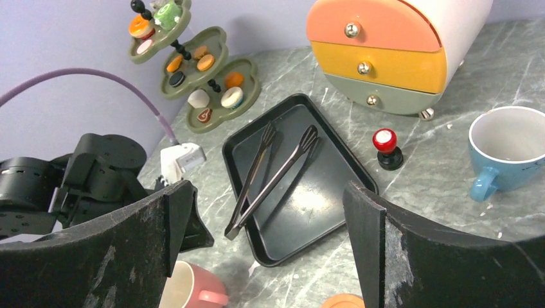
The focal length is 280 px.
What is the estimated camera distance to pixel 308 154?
22.65 inches

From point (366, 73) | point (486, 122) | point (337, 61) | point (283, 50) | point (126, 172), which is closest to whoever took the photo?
point (126, 172)

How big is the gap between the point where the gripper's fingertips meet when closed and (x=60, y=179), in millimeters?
310

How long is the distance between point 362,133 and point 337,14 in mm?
232

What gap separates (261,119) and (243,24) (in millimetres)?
343

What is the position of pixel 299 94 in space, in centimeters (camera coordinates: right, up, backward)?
(5.1, 13.6, -65.0)

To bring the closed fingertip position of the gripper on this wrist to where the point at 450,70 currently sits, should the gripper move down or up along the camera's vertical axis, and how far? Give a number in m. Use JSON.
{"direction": "up", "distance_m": 0.132}

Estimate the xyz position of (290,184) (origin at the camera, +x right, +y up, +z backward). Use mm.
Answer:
(26, -63, -554)

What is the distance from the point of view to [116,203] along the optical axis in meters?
0.34

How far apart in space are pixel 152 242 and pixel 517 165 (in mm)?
374

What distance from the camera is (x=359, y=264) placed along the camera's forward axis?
0.393ft

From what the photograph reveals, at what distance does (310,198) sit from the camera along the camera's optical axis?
0.52m

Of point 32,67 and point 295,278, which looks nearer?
point 295,278

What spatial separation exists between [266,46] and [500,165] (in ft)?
2.30

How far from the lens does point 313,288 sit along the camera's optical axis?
0.43 meters

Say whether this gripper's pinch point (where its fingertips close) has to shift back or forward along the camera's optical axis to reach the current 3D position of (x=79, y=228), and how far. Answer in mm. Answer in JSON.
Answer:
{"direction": "back", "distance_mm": 66}

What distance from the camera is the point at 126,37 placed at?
77.6 centimetres

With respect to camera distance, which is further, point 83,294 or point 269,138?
point 269,138

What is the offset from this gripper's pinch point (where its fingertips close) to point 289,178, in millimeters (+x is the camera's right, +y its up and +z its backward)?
(30, -32, -414)

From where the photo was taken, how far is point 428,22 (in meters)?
0.33

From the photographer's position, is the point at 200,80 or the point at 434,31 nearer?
the point at 434,31

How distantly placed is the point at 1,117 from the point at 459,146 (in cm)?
89.3

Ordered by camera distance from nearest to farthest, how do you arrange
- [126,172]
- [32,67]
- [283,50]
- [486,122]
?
1. [126,172]
2. [486,122]
3. [32,67]
4. [283,50]

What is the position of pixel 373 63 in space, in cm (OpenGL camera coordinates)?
(14.8, 13.9, -43.0)

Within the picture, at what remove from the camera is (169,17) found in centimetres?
61.1

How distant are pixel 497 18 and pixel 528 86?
0.18 metres

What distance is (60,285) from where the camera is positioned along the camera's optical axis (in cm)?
6.0
